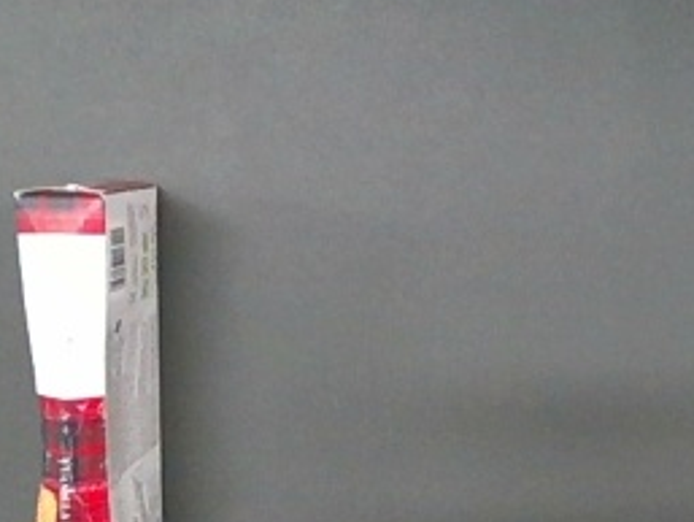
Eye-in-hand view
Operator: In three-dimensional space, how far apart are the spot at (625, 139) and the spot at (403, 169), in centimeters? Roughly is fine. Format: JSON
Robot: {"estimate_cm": 11}
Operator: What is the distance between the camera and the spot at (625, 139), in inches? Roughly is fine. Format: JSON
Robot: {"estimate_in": 21}
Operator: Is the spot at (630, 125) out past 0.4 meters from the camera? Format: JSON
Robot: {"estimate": true}
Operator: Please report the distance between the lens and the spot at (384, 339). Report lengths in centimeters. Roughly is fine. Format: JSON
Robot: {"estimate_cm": 54}
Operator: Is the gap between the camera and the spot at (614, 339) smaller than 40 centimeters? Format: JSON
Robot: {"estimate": false}
